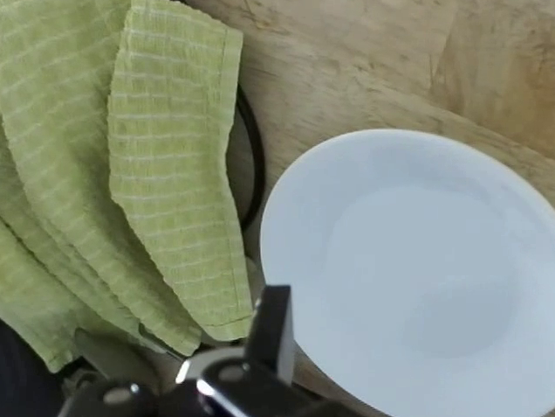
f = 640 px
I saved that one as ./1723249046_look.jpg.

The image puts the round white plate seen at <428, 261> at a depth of 30.9 centimetres.
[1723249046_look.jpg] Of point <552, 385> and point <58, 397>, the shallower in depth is point <552, 385>.
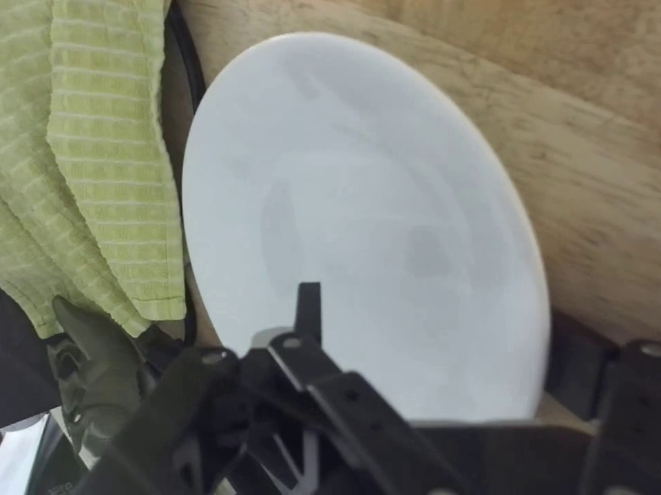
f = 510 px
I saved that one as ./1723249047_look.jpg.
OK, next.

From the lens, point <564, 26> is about 13.0 centimetres away.
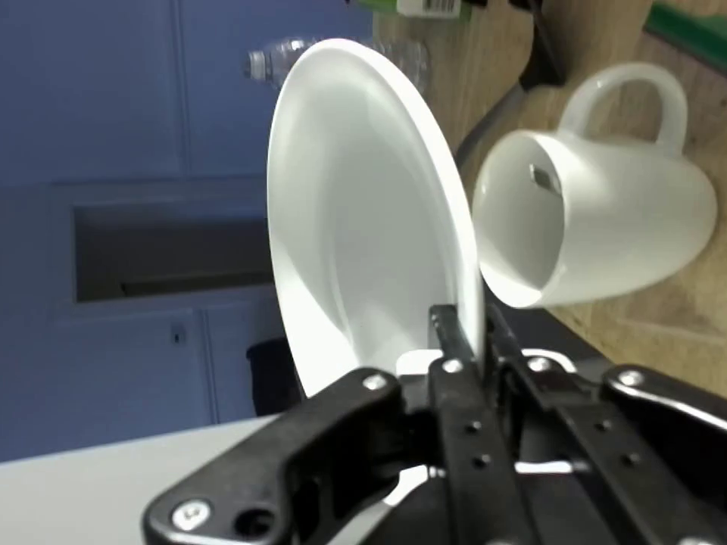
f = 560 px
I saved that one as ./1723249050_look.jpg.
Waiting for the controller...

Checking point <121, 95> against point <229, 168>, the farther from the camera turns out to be point <229, 168>.
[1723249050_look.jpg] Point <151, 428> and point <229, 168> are 135.4 centimetres apart.
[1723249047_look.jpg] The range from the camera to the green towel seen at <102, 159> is 24.0 centimetres.
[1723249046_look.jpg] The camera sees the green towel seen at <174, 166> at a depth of 33.7 centimetres.
